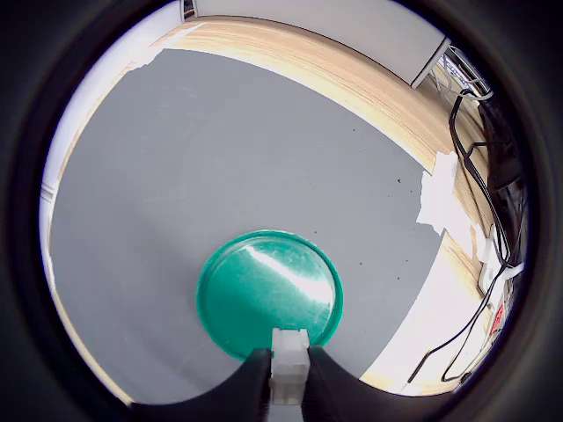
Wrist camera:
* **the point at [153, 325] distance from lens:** 131 millimetres
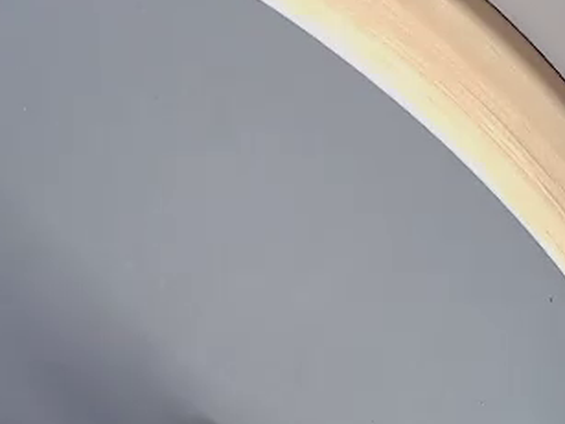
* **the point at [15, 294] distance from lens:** 162 millimetres
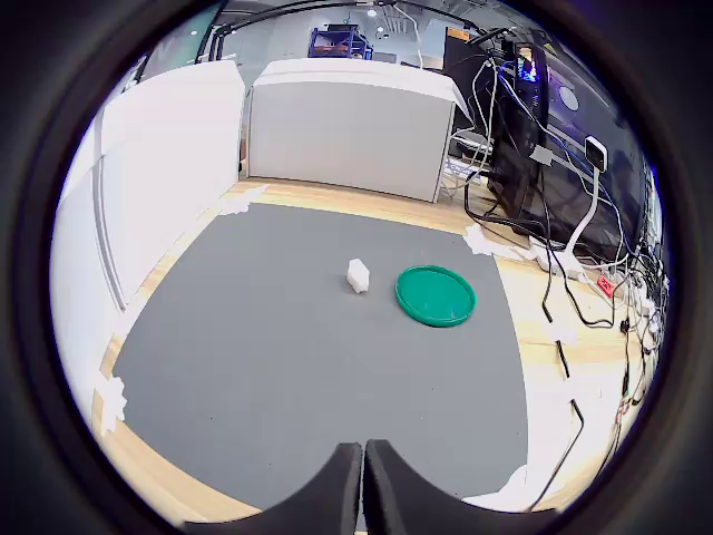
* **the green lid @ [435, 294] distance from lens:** 318 millimetres
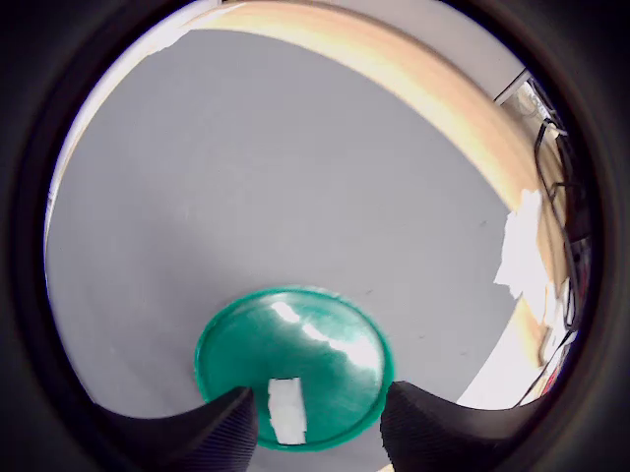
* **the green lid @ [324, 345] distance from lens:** 104 millimetres
